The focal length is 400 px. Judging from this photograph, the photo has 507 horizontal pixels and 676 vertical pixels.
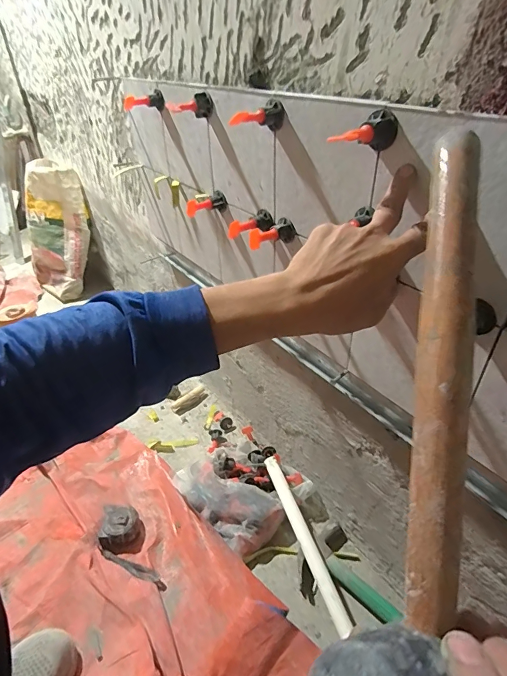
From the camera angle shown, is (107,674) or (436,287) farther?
(107,674)

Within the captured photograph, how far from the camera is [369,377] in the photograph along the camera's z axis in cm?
48.0

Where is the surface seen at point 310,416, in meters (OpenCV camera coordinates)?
(0.095, 0.133, 0.670)

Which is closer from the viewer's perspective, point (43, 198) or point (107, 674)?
point (107, 674)

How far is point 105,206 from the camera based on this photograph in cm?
117.4

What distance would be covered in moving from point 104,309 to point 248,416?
64.7 centimetres

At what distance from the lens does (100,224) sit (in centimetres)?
129.0

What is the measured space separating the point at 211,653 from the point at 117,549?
0.24m

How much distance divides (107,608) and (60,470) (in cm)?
29.4

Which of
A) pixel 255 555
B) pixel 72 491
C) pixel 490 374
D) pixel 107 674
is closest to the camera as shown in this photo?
pixel 490 374

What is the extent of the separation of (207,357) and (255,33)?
1.297 feet

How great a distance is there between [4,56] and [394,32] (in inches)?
68.26

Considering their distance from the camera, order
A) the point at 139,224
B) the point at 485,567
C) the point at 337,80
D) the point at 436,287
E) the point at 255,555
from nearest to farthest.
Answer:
the point at 436,287
the point at 337,80
the point at 485,567
the point at 255,555
the point at 139,224

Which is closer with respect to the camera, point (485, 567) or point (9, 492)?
point (485, 567)

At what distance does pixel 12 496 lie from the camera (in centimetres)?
80.4

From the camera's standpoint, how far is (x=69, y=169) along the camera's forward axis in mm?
1270

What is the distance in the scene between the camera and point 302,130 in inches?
16.49

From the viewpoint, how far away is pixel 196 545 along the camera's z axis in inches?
28.46

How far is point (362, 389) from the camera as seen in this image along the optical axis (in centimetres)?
53.6

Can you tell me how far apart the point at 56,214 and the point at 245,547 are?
1206 mm

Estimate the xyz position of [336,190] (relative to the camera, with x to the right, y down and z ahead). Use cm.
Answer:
(8.6, -15.3, 41.7)

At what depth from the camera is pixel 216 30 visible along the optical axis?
50.8 cm

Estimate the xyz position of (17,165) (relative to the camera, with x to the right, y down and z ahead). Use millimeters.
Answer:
(-1109, -812, 1883)
